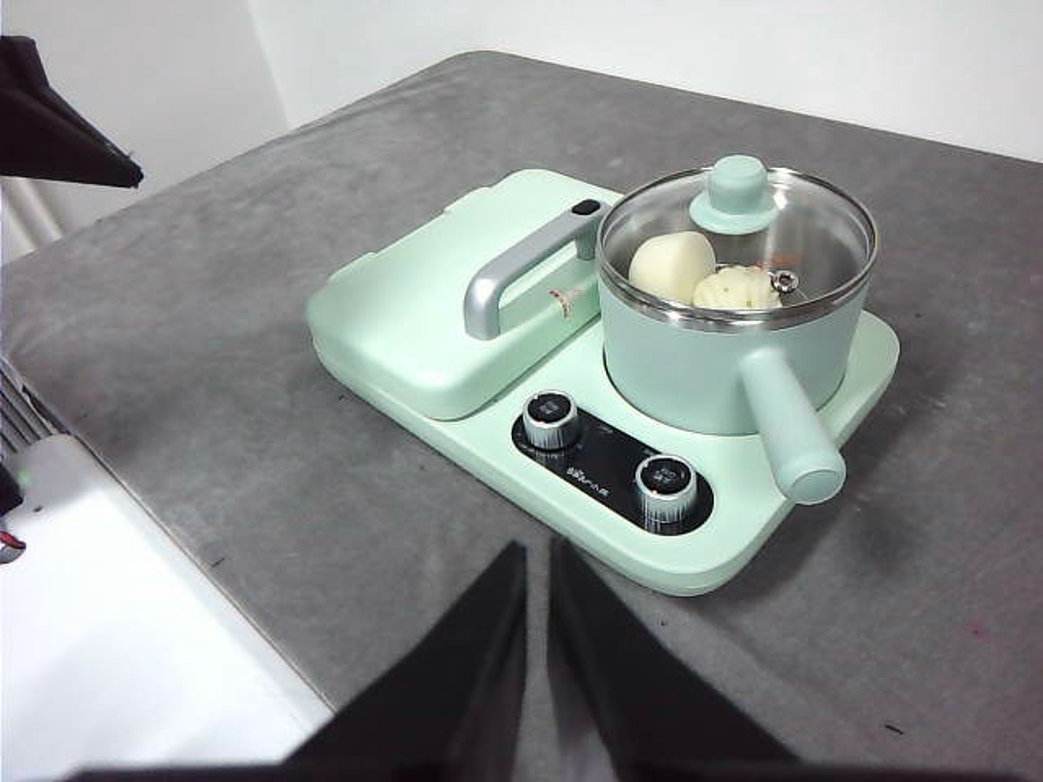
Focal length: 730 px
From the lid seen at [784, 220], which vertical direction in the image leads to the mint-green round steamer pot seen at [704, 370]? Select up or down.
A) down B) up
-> A)
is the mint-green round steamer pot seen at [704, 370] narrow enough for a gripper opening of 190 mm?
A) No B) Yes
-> B)
